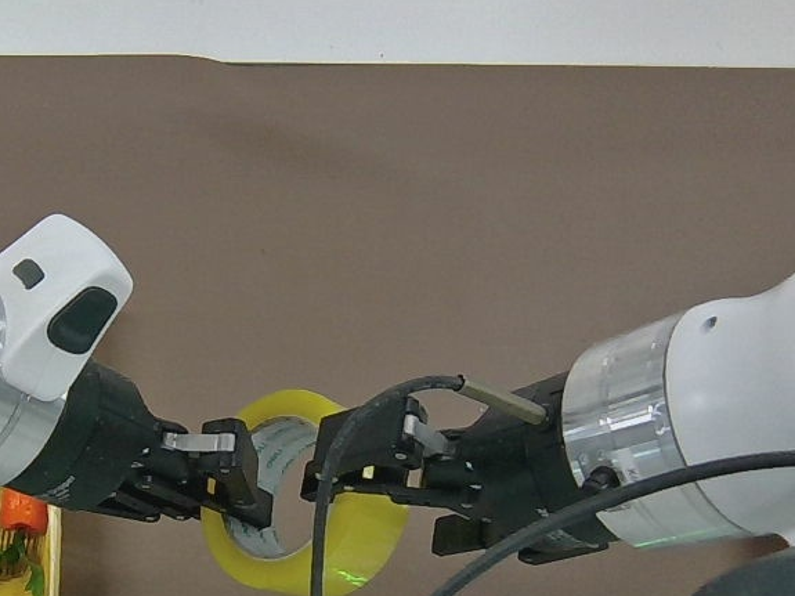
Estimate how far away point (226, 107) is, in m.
0.913
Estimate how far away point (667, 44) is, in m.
0.940
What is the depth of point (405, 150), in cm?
91.5
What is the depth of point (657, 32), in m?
0.939
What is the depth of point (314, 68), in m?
0.933
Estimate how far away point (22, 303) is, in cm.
41.5
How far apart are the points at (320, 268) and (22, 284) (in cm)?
51.0
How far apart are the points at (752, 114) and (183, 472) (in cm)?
75.6
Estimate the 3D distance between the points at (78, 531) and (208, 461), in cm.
40.2
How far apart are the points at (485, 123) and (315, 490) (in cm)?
57.4
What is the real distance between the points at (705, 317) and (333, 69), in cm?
67.5
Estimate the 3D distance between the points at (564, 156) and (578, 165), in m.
0.016
